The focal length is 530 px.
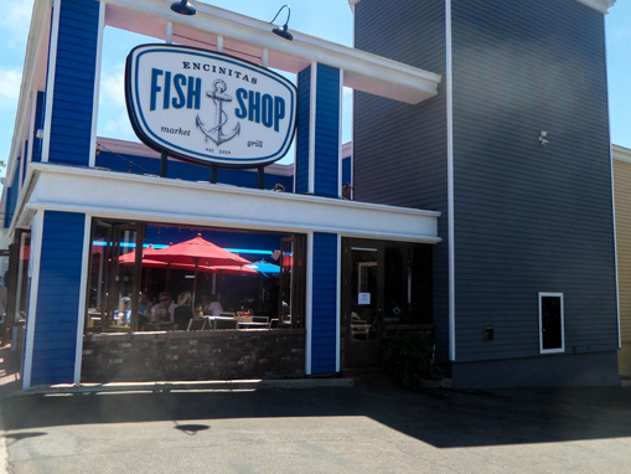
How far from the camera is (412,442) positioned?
248 inches

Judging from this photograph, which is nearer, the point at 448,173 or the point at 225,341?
the point at 225,341

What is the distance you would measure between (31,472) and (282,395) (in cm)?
417

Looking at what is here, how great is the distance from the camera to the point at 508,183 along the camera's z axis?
11.9 m

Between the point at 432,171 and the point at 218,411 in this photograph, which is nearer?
the point at 218,411

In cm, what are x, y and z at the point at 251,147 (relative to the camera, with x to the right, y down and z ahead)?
(-115, -161, 948)

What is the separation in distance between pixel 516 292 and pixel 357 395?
16.3ft

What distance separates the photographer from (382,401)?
8460 millimetres

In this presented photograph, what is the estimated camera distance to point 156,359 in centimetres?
805

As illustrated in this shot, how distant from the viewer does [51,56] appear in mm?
7856

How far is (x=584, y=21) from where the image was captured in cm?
1389

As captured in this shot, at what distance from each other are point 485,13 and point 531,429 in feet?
29.8

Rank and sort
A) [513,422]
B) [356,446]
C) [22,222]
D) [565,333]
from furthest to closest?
[565,333] → [22,222] → [513,422] → [356,446]

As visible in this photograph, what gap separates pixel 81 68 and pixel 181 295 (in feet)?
15.0

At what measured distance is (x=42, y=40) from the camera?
944 cm

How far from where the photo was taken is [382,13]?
13609mm

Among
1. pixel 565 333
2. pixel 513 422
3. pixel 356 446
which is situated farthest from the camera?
pixel 565 333

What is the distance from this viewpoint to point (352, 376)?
9.66 metres

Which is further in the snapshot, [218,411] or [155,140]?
[155,140]

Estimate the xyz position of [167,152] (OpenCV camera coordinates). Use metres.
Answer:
(-2.41, -1.39, 8.74)

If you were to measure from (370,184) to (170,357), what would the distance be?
7.12 metres

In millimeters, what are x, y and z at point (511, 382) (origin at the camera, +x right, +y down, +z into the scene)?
(4221, 3135, 11352)

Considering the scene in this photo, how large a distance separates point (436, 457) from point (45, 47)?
31.0 ft
